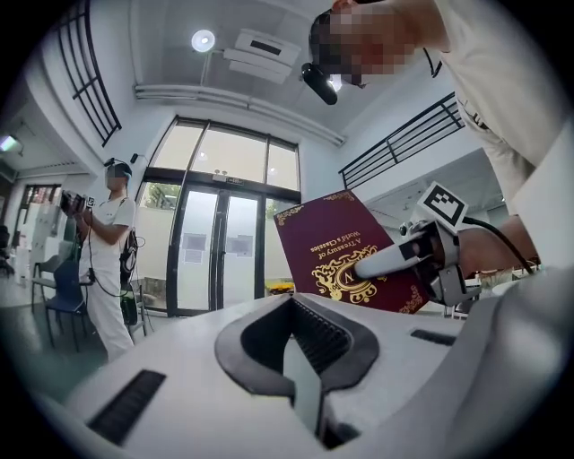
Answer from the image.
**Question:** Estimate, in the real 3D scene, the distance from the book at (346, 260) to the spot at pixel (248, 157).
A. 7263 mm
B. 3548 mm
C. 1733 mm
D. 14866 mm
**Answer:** B

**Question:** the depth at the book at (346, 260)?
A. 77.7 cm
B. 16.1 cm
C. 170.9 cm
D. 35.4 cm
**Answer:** B

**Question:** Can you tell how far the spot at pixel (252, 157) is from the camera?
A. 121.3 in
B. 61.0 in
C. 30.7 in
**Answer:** A

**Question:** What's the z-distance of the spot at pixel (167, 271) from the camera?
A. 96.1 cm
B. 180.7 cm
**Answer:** B

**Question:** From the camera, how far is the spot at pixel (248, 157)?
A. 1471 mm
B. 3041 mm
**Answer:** B

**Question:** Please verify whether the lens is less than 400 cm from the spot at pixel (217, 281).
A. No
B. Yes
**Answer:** B

